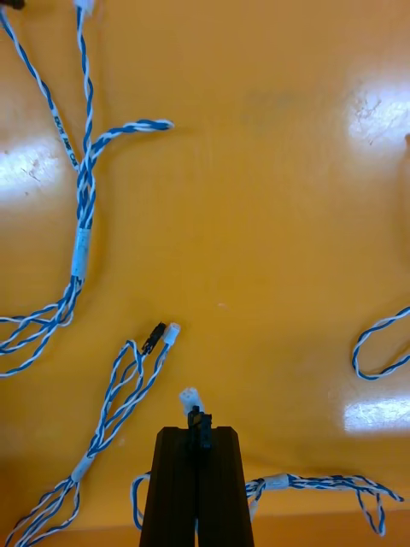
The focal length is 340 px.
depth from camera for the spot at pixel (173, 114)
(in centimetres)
12.8

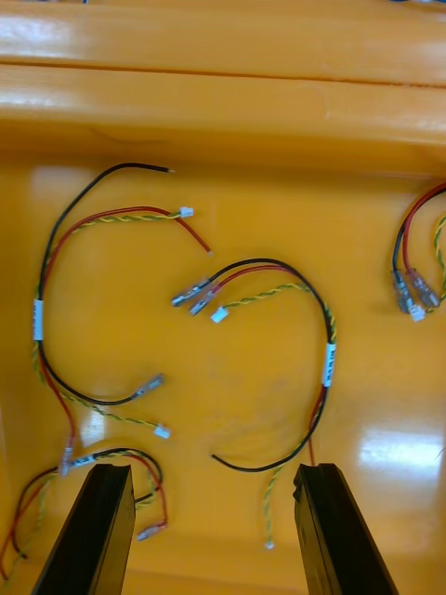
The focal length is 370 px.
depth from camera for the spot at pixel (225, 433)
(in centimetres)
21.1

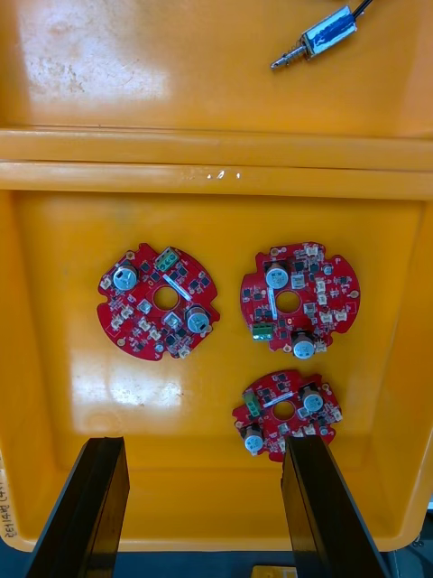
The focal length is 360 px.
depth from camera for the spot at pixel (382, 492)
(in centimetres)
31.5

